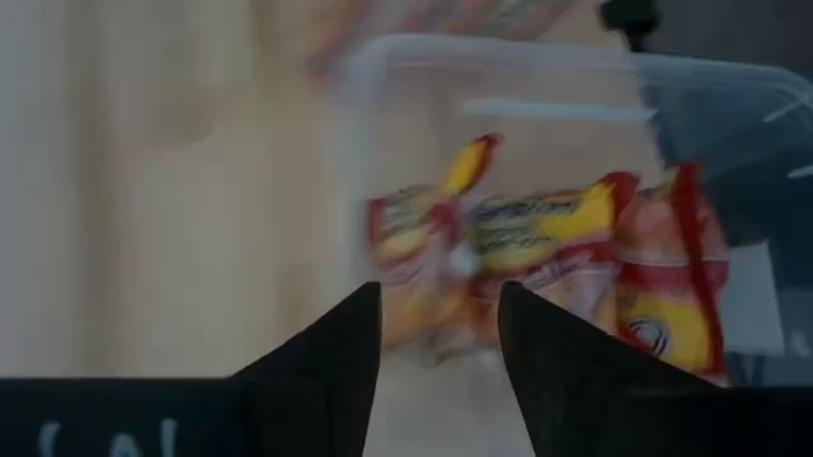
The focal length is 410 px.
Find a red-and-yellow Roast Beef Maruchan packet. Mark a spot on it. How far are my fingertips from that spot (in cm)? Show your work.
Where the fingertips would meet: at (447, 304), depth ≈ 11.0 cm
Red-and-yellow Roast Beef Maruchan packet: at (670, 245), depth ≈ 22.0 cm
Forward = object depth - fingertip depth = 22.0 - 11.0 = 11.0 cm
Right of the fingertips ≈ 13.0 cm
Down from the fingertips ≈ -1.2 cm
Distance = √(forward² + right² + down²) = √(11.0² + 13.0² + (-1.2)²) = 17.1 cm
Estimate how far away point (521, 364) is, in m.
0.09
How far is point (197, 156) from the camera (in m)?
0.30
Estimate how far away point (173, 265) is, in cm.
27.9
